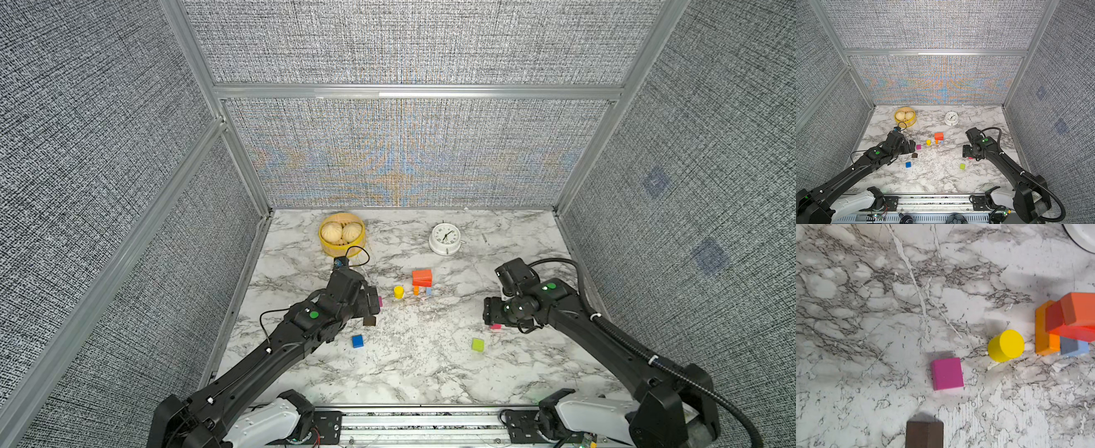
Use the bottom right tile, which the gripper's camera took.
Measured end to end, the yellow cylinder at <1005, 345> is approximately 4 cm.
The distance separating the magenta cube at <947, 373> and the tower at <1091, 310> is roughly 16 cm.
